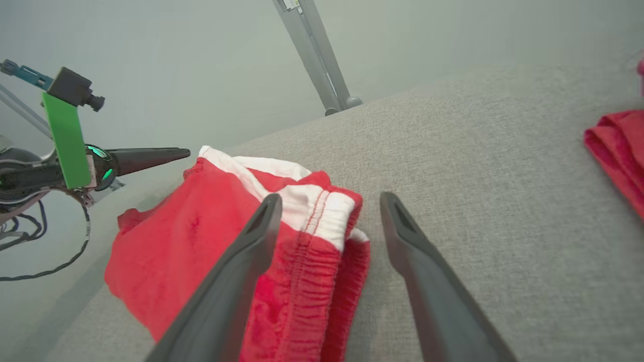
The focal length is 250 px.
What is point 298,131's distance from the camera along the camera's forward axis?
0.32 m

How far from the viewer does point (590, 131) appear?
0.447ft

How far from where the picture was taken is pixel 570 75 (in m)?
0.19

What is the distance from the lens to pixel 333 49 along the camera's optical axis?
0.52m

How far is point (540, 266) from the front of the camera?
0.362ft

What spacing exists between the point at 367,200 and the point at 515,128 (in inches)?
4.61

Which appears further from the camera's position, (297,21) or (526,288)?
(297,21)

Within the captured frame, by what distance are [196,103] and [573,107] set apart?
698 mm

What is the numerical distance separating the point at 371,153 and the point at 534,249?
0.13 meters

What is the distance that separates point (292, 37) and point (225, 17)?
0.14m

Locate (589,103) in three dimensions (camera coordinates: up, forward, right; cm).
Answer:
(5.3, 16.1, 18.7)

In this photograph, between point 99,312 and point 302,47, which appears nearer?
point 99,312

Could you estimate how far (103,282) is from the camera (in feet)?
0.84

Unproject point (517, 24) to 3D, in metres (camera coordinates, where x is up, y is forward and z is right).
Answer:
(0.276, 0.420, 0.350)

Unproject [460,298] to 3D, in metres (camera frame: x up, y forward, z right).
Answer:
(-0.031, 0.062, 0.036)

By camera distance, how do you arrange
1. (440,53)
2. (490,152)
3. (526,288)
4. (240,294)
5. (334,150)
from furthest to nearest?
(440,53) → (334,150) → (490,152) → (526,288) → (240,294)

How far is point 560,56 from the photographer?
0.690ft

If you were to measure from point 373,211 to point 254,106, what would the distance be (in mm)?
534

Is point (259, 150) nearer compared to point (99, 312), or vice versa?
point (99, 312)

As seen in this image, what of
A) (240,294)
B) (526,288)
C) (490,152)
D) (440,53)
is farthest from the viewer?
(440,53)

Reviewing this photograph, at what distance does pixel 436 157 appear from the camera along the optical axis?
183 millimetres

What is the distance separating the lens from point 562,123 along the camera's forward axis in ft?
0.52

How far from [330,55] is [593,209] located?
512mm
